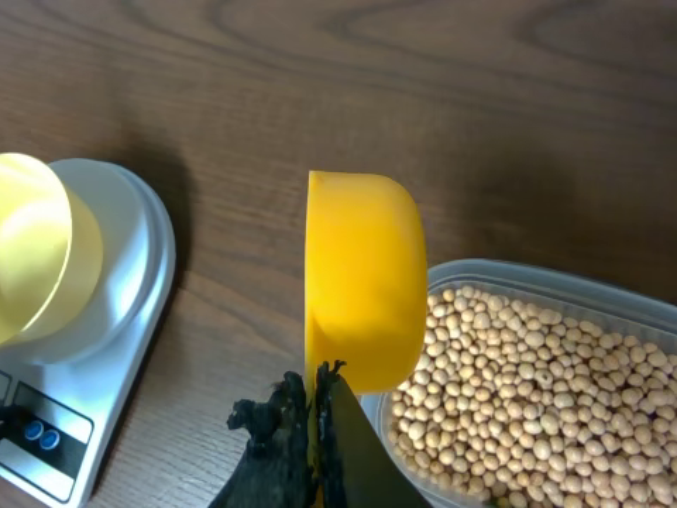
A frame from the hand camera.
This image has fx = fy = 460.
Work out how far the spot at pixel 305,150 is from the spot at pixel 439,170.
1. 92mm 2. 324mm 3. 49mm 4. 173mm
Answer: 1. 92mm
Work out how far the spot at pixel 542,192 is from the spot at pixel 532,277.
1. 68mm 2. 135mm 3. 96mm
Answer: 3. 96mm
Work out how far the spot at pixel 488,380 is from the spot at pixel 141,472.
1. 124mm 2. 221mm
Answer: 2. 221mm
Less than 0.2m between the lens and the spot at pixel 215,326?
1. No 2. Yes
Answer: 1. No
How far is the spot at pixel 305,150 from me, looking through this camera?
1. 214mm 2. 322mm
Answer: 2. 322mm
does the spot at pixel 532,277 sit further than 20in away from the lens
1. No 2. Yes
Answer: 1. No
